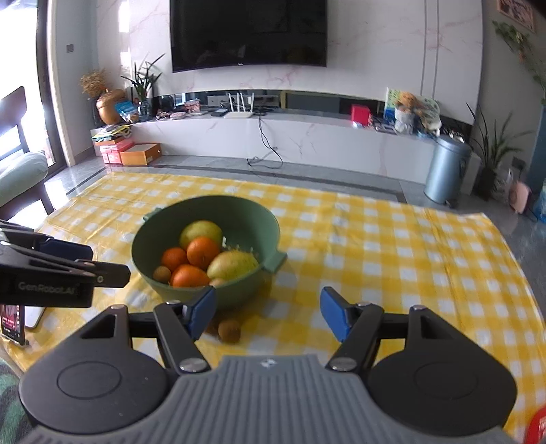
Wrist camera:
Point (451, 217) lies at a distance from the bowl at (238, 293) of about 0.52 metres.
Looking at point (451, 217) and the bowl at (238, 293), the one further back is point (451, 217).
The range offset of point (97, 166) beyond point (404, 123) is 0.48 metres.
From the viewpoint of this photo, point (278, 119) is 1.61 metres away.
